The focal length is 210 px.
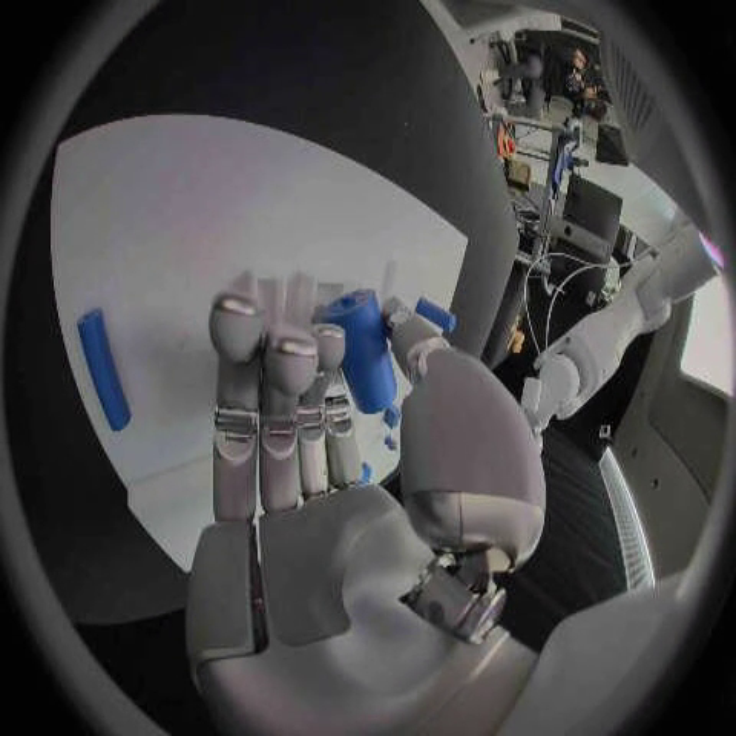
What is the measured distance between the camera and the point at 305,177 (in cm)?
9.7

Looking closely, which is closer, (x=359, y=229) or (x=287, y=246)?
(x=287, y=246)

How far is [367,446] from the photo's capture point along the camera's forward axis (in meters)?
0.285

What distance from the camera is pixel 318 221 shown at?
114mm

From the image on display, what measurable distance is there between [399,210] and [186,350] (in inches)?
6.74

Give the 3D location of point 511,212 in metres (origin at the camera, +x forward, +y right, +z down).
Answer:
(0.345, 0.337, -0.282)

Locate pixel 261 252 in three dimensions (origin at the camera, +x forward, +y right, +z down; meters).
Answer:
(0.101, -0.056, -0.052)

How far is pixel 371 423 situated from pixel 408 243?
0.581 ft

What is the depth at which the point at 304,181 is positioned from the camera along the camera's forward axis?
0.098 metres

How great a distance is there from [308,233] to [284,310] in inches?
1.63

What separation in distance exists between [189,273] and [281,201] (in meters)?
0.058

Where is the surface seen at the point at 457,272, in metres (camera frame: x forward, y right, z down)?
(0.260, 0.134, -0.108)

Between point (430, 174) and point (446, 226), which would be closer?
point (430, 174)

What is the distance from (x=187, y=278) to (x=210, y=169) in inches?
1.77

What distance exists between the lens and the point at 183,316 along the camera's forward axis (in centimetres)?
8.4

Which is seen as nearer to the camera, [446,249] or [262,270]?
[262,270]

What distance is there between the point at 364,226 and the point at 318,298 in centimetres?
5.4

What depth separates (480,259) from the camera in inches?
12.44

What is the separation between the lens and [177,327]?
3.29 inches

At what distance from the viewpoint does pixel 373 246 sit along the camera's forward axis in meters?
0.149

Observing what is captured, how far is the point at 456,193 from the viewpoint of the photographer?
0.197 metres

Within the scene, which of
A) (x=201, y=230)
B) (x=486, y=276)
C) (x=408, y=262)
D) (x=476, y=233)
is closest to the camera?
(x=201, y=230)

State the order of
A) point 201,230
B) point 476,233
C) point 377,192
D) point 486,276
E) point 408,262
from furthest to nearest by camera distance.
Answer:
point 486,276 → point 476,233 → point 408,262 → point 377,192 → point 201,230
